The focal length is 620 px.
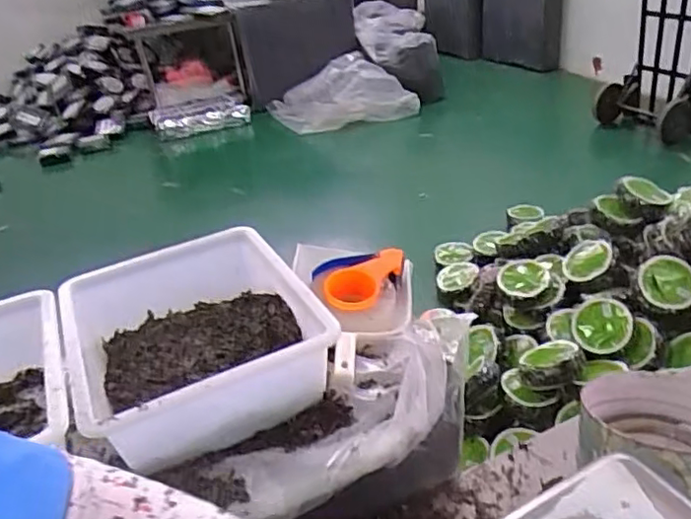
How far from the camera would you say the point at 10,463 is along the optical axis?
0.307 m

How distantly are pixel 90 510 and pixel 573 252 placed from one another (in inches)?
74.59

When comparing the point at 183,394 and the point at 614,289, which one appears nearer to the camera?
the point at 183,394

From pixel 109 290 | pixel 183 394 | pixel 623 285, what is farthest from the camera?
pixel 623 285

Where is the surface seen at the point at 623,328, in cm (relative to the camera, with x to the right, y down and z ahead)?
(77.4, 19.1, 168.3)

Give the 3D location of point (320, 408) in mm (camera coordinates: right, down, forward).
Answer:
(-29, 178, 743)

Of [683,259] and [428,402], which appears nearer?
[428,402]

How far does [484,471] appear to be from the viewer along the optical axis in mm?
840

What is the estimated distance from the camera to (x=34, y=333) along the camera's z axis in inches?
34.84

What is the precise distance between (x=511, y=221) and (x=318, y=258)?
205.5 centimetres

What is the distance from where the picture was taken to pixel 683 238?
1.792m

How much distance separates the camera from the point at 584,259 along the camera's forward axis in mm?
1947

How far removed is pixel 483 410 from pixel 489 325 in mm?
304

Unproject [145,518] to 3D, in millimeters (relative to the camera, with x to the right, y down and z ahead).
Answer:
(-100, 129, 318)

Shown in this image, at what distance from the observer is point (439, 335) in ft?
2.803

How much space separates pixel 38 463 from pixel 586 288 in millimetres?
1833

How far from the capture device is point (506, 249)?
2.340 m

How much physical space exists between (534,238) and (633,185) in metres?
0.379

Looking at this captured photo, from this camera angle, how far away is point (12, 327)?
2.908ft

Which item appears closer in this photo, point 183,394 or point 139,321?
point 183,394

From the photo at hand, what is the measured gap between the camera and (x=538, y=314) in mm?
1912

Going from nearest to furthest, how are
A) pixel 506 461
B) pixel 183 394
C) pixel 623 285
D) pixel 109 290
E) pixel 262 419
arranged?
pixel 183 394 → pixel 262 419 → pixel 506 461 → pixel 109 290 → pixel 623 285

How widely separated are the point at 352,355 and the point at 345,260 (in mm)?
196
